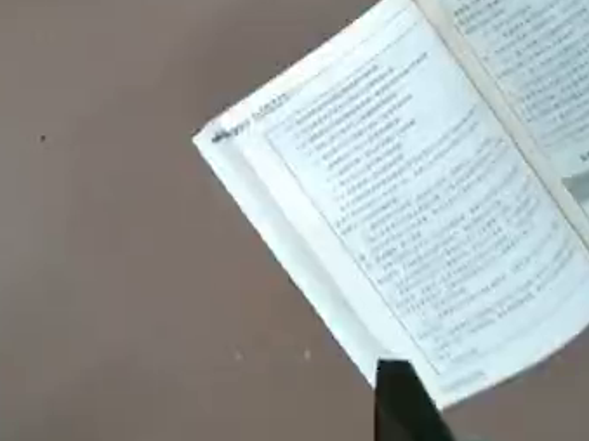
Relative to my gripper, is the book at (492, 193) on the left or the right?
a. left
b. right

b

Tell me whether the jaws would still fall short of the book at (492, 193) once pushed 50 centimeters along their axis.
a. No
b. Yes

a

